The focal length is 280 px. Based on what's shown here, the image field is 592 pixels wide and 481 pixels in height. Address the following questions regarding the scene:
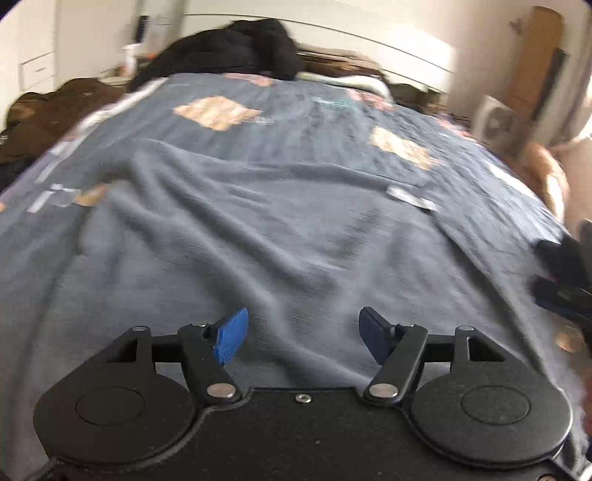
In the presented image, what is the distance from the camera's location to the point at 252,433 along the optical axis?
49 millimetres

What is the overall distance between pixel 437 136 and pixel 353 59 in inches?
24.31

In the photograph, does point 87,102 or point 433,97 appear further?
point 433,97

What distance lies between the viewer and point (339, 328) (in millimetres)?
245

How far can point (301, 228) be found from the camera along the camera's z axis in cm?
33.2

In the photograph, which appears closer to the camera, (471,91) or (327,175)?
(327,175)

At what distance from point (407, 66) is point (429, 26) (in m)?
0.348

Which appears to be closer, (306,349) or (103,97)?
(306,349)

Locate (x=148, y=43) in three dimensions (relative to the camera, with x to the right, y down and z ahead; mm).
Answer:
(-950, -1233, 1163)

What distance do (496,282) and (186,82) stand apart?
934mm

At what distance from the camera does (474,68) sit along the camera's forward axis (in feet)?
4.469

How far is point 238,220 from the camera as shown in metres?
0.307

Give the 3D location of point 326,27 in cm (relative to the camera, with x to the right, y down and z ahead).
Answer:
(13.2, -120.5, 119.5)

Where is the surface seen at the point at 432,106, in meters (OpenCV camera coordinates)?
(0.699, -0.741, 1.250)

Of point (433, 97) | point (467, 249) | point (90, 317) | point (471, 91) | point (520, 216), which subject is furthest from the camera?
point (471, 91)

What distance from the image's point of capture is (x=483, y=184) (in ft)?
2.170

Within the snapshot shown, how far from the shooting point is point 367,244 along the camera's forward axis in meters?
0.338

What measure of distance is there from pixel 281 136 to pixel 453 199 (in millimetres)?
387

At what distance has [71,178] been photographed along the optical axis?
0.316m

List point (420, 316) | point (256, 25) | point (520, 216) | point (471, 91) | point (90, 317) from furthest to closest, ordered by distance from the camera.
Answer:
point (471, 91)
point (256, 25)
point (520, 216)
point (420, 316)
point (90, 317)

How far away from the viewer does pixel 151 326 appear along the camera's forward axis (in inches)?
7.81

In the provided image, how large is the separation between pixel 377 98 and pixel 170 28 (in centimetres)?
129.6

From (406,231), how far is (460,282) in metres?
0.108
